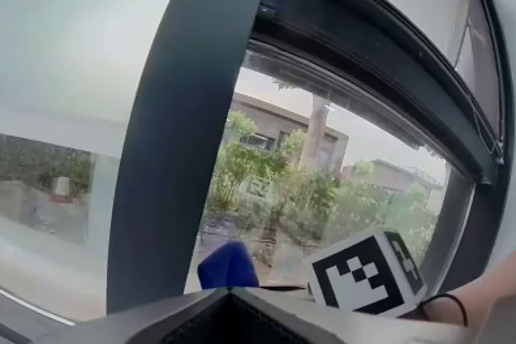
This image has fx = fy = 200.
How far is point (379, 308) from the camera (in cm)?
10.3
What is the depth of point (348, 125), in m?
0.35
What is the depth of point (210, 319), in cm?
8.7
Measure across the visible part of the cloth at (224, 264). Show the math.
True size: about 6.6 cm
Endpoints: (198, 265), (253, 263)
Apparent size = sqrt((253 - 198)^2 + (265 - 263)^2) = 55 px
